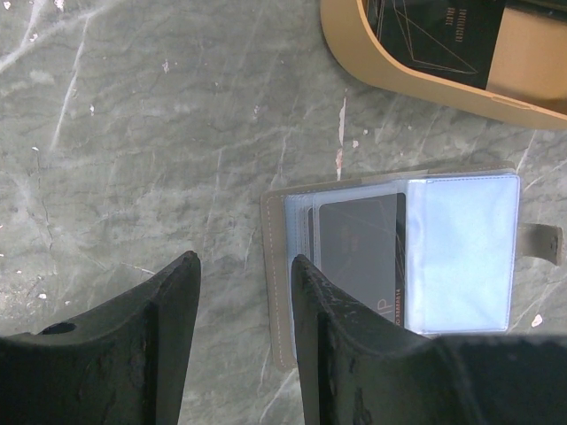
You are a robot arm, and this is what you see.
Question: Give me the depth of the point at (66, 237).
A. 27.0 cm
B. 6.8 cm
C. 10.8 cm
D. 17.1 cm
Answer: D

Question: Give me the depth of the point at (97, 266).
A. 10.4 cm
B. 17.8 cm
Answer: B

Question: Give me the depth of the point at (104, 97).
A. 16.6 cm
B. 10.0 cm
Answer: A

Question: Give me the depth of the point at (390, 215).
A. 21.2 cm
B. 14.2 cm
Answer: A

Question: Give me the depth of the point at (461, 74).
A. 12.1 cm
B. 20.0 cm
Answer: B

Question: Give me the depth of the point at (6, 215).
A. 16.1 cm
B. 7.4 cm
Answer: A

